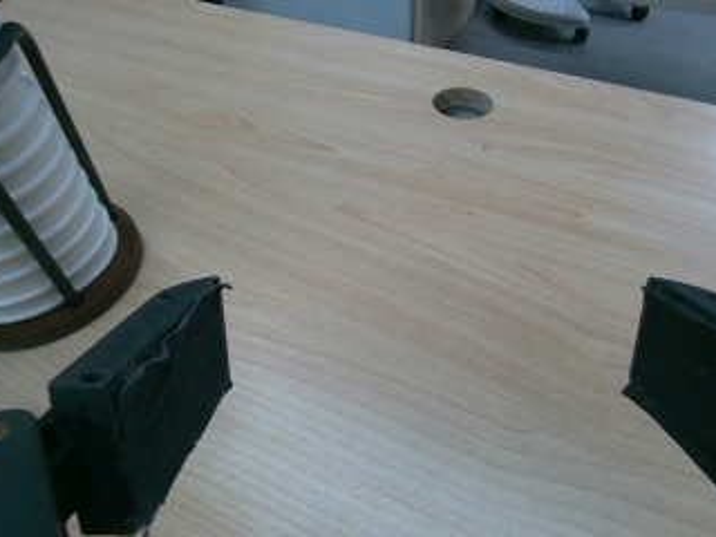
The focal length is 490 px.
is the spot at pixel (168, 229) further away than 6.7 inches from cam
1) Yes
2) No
1)
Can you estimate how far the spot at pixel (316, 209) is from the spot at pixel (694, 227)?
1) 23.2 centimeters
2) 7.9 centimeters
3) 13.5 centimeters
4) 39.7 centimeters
1)
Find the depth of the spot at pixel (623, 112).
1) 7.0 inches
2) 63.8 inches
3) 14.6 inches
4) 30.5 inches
3)
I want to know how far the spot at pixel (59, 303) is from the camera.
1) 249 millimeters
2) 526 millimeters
1)
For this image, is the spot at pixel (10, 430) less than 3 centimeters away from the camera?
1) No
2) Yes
1)
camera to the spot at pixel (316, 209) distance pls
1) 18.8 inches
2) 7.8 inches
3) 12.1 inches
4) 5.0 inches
3)
